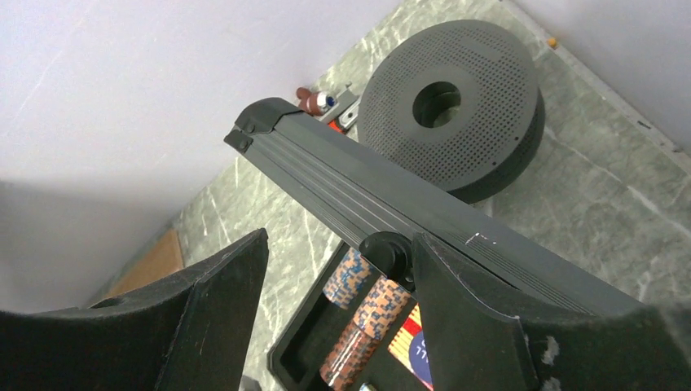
distance from camera to the black perforated spool seen at (x=461, y=63) (centimetres):
38
the black perforated spool seen at (x=461, y=63) left/right of gripper:
right
